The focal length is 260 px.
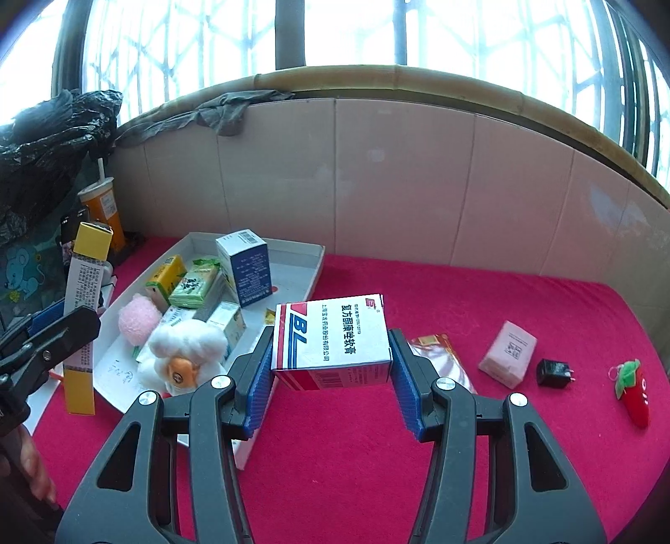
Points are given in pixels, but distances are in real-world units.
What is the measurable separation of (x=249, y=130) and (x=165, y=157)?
197 mm

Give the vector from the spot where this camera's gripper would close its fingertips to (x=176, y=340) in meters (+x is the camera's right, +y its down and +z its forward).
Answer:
(-0.118, 0.013, 0.036)

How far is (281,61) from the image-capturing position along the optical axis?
0.370m

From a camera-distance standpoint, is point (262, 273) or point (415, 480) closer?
point (415, 480)

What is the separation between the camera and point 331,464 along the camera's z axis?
173 mm

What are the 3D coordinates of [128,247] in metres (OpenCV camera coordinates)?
(-0.426, -0.058, 0.416)

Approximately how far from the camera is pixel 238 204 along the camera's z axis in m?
0.419

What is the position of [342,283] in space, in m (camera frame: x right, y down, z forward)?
(0.015, 0.011, 0.372)

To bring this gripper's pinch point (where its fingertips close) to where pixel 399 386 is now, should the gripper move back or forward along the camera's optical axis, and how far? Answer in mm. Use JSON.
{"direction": "back", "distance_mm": 41}

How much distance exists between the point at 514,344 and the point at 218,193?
1.628 ft

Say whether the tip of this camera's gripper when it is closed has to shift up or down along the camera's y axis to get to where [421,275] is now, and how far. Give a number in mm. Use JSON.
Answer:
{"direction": "up", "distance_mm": 36}

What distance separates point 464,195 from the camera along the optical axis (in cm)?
33.8

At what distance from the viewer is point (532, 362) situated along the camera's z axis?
233mm

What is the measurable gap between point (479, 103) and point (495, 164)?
0.338 feet

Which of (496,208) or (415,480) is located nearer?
(415,480)

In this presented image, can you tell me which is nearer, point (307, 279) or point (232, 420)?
point (232, 420)

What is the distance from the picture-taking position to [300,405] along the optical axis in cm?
22.0

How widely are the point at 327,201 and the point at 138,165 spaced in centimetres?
42.3

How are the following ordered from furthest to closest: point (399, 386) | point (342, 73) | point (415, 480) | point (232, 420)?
point (342, 73) > point (415, 480) > point (399, 386) > point (232, 420)

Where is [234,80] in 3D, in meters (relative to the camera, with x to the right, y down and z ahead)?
(-0.161, -0.323, 0.316)

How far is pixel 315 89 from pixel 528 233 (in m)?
0.415

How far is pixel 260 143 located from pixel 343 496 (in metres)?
0.446

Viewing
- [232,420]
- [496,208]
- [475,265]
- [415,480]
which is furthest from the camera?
[475,265]

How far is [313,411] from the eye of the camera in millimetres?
216

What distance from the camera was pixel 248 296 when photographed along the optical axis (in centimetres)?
31.7

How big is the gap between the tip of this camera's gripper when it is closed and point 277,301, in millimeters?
216

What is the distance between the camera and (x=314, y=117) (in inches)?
12.52
